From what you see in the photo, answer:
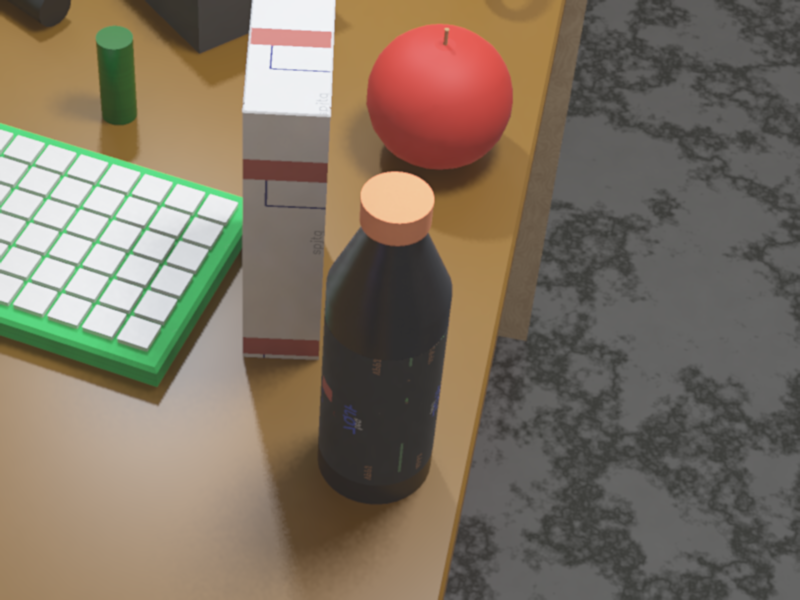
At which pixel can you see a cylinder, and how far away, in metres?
(116, 75), 0.968 metres

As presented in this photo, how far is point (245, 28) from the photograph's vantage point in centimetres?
105.2

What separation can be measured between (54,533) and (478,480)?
3.576ft

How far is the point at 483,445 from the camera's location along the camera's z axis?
1898 mm

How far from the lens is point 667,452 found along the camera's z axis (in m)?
1.908

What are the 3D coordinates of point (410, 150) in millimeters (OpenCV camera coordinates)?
(6, -81, 953)

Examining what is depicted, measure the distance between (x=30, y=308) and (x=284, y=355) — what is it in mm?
128

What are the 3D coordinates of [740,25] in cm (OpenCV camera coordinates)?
(46.8, -37.8, 242.3)

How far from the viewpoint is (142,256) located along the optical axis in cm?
90.7

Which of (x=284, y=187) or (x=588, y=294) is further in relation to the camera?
(x=588, y=294)

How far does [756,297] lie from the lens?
6.805ft

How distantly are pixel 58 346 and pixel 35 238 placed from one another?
6.9cm

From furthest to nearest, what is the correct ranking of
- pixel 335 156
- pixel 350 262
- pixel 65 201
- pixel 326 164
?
pixel 335 156 > pixel 65 201 > pixel 326 164 > pixel 350 262

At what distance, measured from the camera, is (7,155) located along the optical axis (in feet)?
3.114

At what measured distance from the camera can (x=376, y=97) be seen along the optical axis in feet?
3.124

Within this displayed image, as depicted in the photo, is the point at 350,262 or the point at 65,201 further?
the point at 65,201

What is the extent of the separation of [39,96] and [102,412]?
9.33 inches

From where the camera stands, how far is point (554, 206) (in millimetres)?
2156
